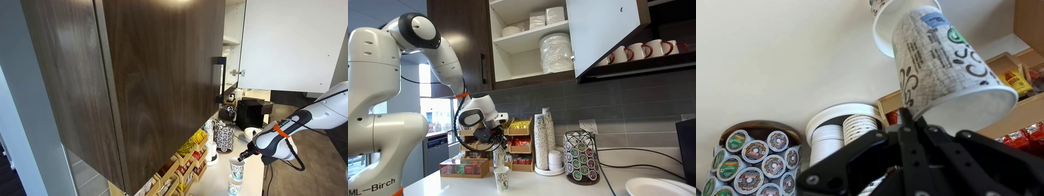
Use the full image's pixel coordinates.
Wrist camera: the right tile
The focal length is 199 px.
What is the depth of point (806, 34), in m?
0.348
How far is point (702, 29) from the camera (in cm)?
30.9
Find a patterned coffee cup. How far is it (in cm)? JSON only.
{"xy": [935, 60], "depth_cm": 15.3}
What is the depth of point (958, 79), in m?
0.136
